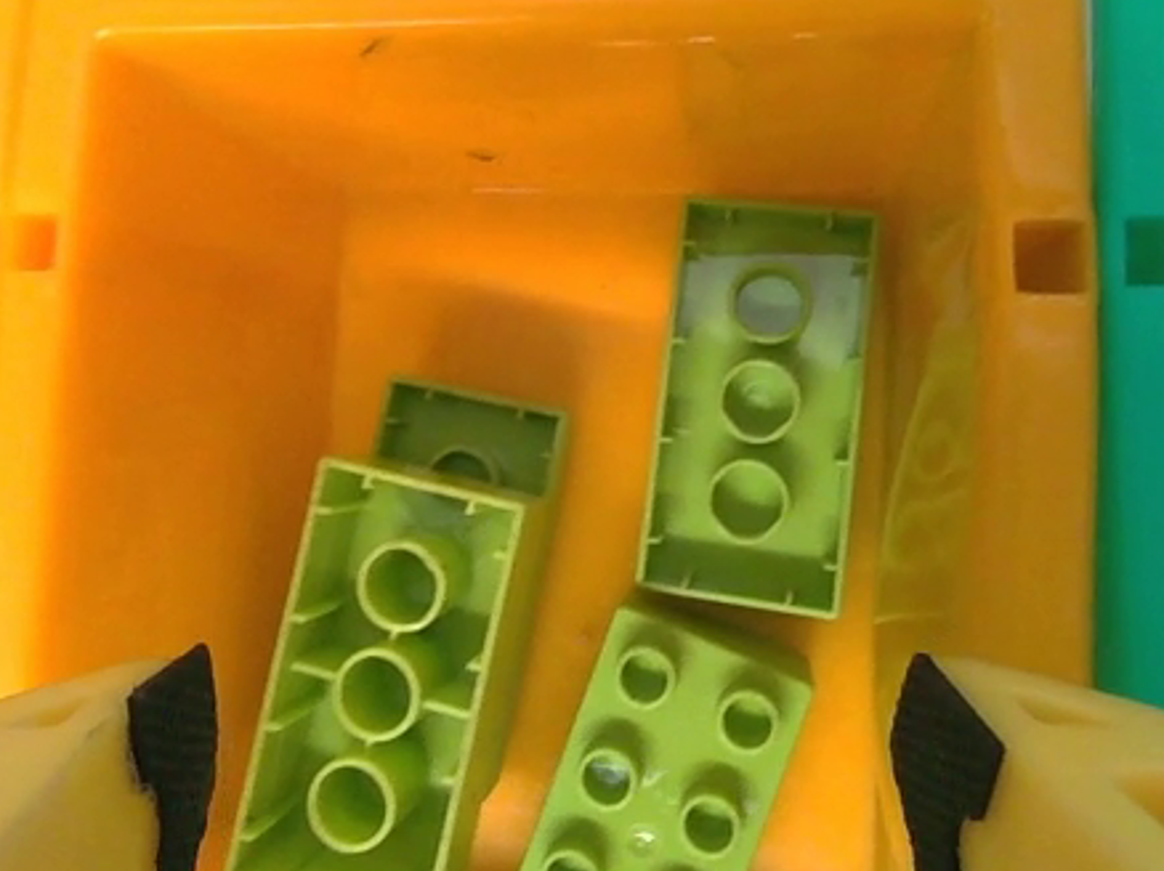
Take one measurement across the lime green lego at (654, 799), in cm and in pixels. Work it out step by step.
Physical span ≈ 3.1 cm
Opposite edges: (561, 765), (758, 837)
Span in pixels = √((758 - 561)² + (837 - 765)²) = 210 px
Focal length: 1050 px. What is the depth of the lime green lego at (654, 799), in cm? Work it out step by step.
Distance from the camera = focal length × physical span / span in pixels = 1050 × 3.1 / 210 = 15.5 cm
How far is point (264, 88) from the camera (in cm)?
14.0
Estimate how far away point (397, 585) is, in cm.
15.8
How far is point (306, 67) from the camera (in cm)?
13.2
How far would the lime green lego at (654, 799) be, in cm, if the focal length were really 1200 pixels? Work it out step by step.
Distance from the camera = focal length × physical span / span in pixels = 1200 × 3.1 / 210 = 17.7 cm
